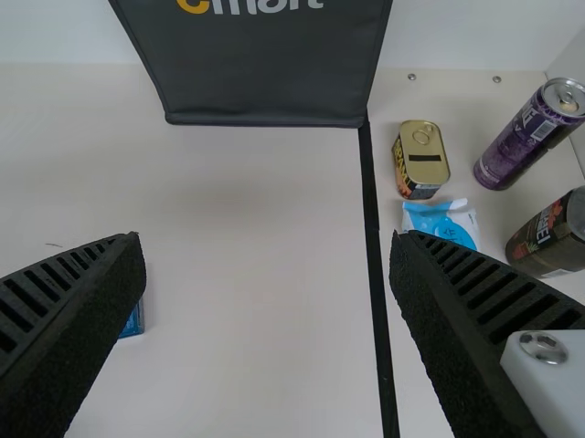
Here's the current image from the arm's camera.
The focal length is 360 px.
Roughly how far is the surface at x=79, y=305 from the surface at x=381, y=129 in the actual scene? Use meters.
0.521 meters
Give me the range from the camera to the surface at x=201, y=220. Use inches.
The camera is 18.7 inches from the surface at x=201, y=220.
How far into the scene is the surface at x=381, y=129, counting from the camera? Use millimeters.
I'd estimate 542 millimeters.
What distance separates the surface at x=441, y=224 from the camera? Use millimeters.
419 millimeters from the camera.
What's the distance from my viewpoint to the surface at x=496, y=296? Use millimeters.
Around 79 millimeters.
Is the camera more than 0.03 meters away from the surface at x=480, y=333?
yes
